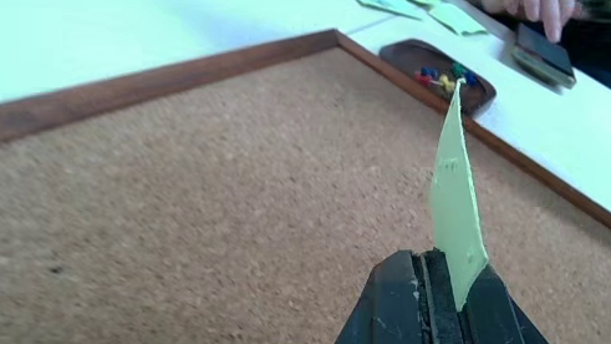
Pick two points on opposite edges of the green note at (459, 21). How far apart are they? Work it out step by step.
Physical span ≈ 5.9 cm
Endpoints: (437, 6), (476, 33)
Span in the image = √((476 - 437)² + (33 - 6)²) = 47 px
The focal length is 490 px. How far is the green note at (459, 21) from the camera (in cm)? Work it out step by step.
Distance = focal length · physical span / span in the image = 490 · 5.9 / 47 = 61.5 cm
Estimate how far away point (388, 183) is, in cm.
25.5
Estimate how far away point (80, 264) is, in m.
0.15
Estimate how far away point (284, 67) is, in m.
0.30
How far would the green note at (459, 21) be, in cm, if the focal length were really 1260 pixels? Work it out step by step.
Distance = focal length · physical span / span in the image = 1260 · 5.9 / 47 = 158.2 cm
